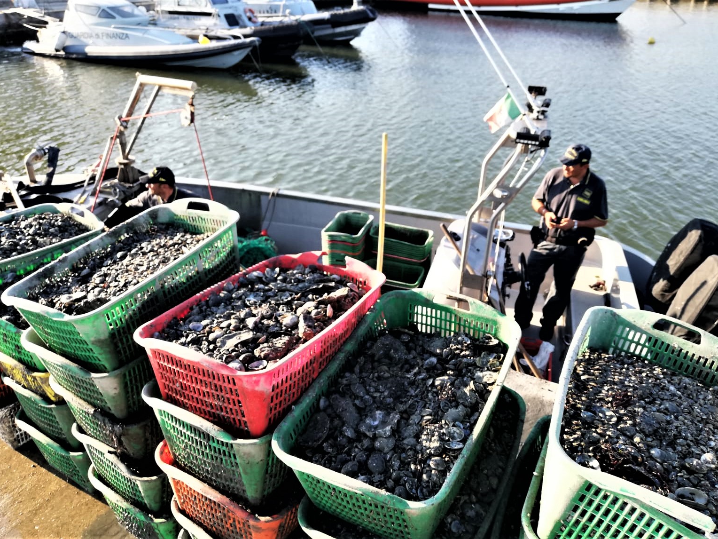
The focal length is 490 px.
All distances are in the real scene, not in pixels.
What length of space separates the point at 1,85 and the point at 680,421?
20.3m

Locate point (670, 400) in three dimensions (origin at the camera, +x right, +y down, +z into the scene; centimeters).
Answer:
(128, 54, 198)

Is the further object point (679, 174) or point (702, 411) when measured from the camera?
point (679, 174)

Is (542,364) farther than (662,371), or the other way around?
(542,364)

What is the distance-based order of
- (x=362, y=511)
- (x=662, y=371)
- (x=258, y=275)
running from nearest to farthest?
(x=362, y=511) → (x=662, y=371) → (x=258, y=275)

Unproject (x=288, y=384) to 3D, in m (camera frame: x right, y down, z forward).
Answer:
(-0.29, 0.48, 2.02)

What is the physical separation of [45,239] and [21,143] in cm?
1098

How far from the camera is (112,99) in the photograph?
1470 centimetres

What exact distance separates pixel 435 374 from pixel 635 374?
871 mm

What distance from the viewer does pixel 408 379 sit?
87.9 inches

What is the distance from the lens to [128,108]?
4467mm

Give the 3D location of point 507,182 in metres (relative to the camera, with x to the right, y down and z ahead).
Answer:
(2.83, -1.66, 9.20)

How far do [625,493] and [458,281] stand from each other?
2.09 m

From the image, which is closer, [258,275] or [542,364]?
[258,275]

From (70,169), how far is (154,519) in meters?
9.99

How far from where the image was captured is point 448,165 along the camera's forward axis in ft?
33.4

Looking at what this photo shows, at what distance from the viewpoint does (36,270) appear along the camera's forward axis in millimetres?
2933

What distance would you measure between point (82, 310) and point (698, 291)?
3.79 meters

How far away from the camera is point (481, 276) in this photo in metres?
3.35

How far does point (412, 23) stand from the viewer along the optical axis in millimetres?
25890

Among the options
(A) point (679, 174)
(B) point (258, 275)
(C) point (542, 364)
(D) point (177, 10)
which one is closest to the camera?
(B) point (258, 275)

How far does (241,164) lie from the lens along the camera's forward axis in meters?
10.8

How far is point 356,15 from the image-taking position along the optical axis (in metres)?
19.9
